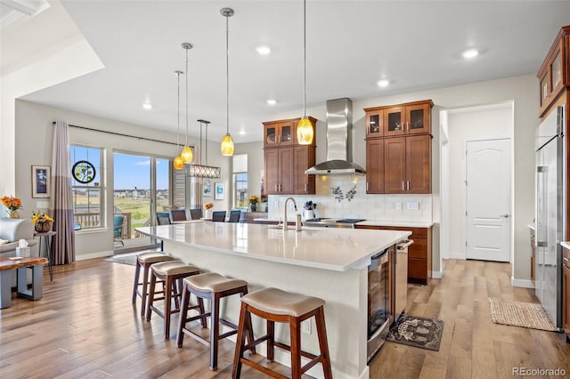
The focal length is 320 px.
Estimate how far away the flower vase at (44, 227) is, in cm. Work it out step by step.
Endpoints: (34, 226), (52, 226)
Actual size ≈ 27.1 cm
Size in pixels = 52 - 34 = 18 px
Depth = focal length · actual size / size in pixels = 320 · 27.1 / 18 = 481.8 cm
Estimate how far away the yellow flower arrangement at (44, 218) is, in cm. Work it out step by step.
Endpoints: (32, 219), (53, 218)
Actual size ≈ 32.0 cm
Size in pixels = √((53 - 32)² + (219 - 218)²) = 21 px
Depth = focal length · actual size / size in pixels = 320 · 32.0 / 21 = 487.6 cm
